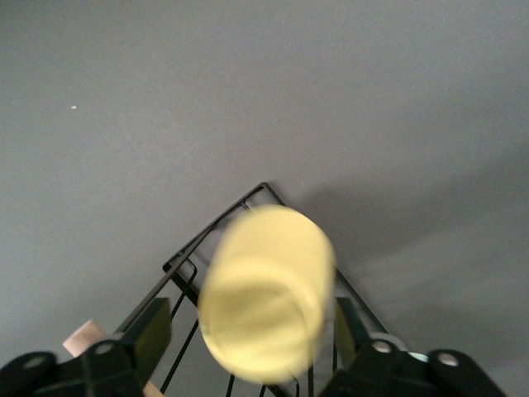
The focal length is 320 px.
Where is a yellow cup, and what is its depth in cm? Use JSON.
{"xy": [267, 289], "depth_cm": 15.3}
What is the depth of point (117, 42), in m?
0.276
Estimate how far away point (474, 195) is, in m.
0.272
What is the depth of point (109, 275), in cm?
33.2
